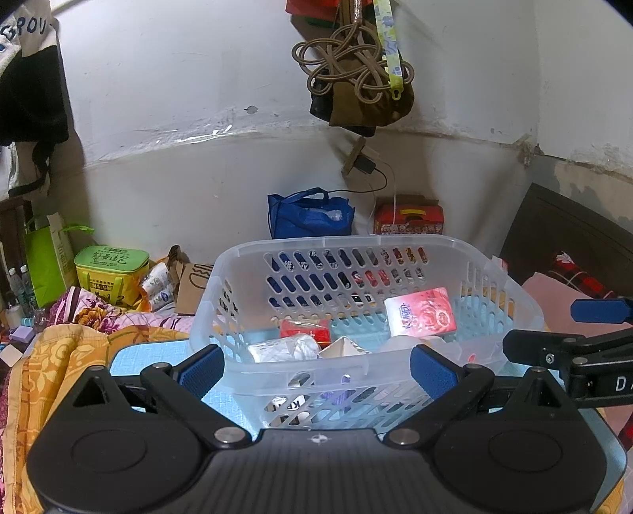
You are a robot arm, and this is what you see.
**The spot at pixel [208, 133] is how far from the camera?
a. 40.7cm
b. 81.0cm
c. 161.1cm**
b

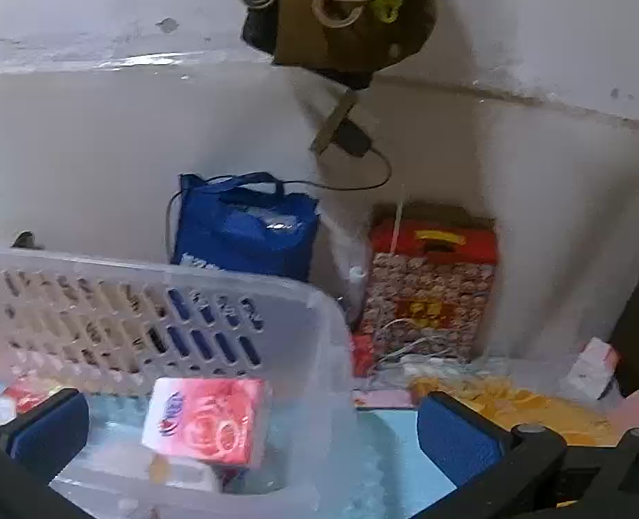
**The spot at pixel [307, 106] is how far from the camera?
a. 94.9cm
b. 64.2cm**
a

